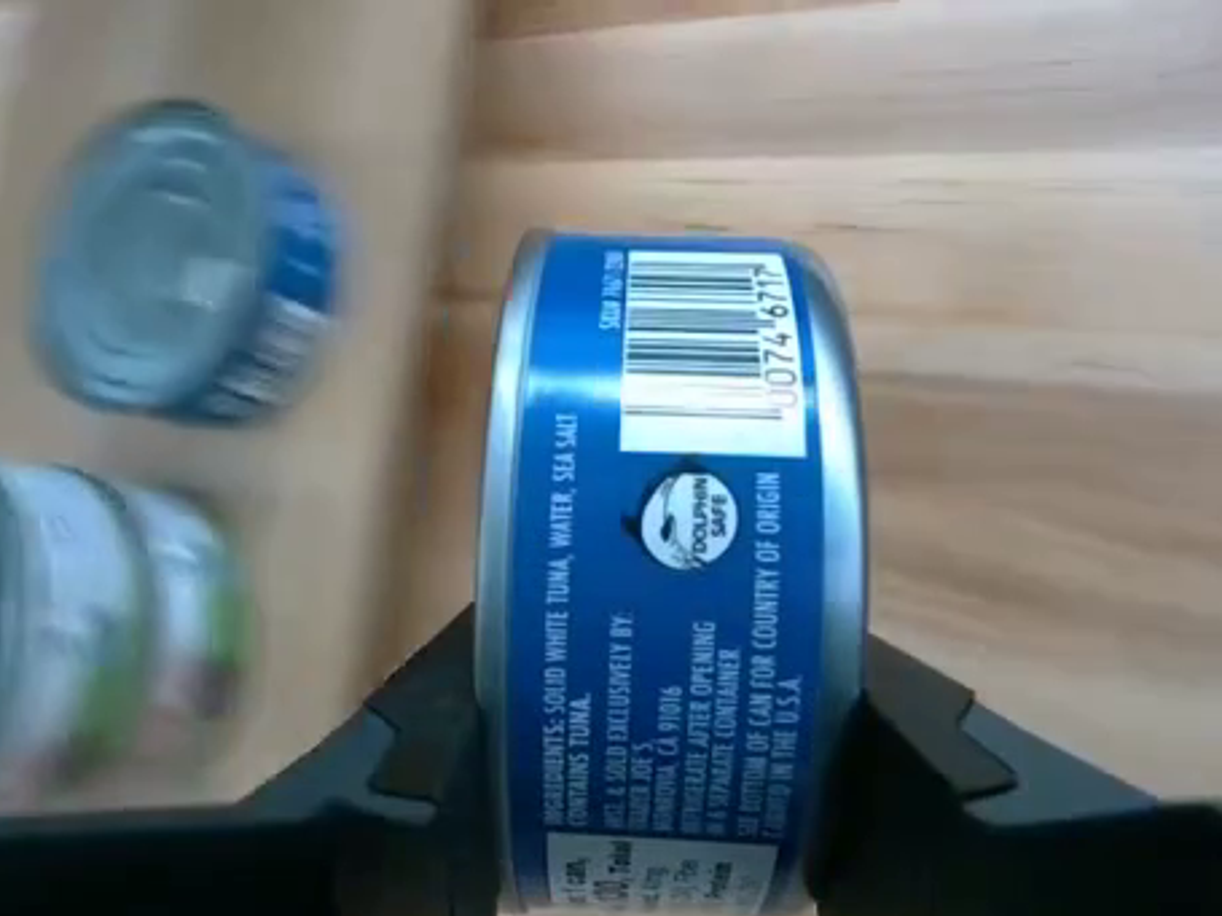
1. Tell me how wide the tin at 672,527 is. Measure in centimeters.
Looks like 3.3 cm.
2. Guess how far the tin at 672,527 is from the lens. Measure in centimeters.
Approximately 7.4 cm.
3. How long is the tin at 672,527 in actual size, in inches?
Best guess, 2.7 in.
